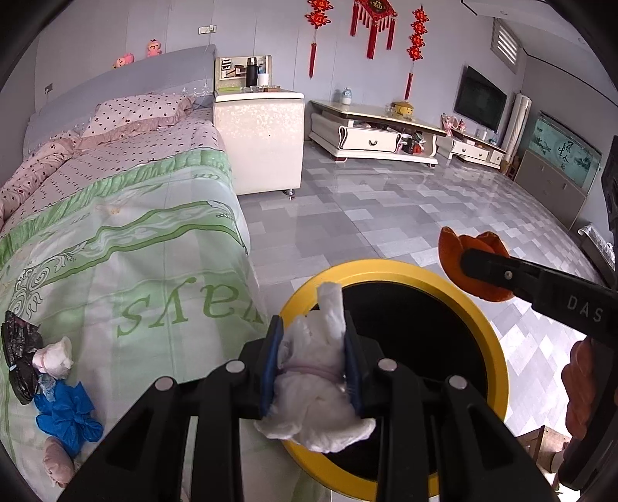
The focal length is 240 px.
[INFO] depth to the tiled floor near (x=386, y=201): 58 in
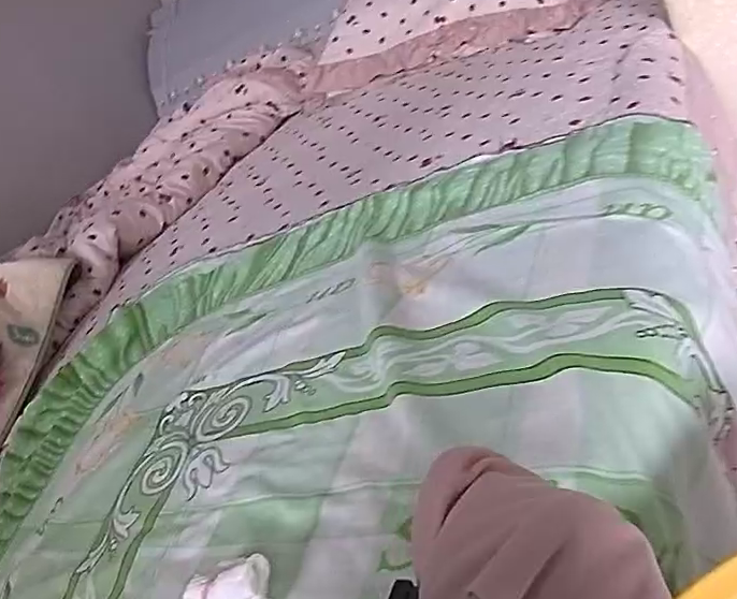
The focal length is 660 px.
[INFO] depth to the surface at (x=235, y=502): 22 in
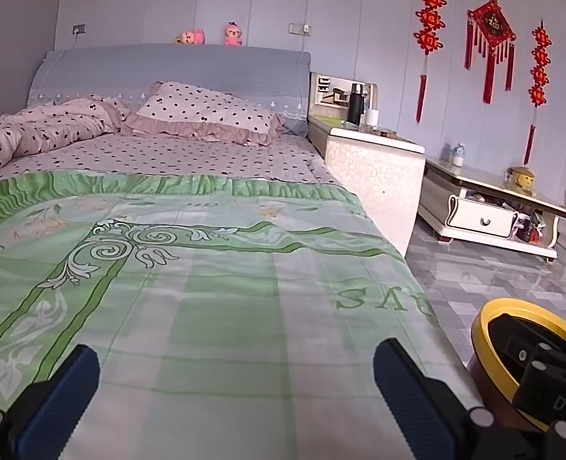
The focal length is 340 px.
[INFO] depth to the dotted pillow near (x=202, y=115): 67 in
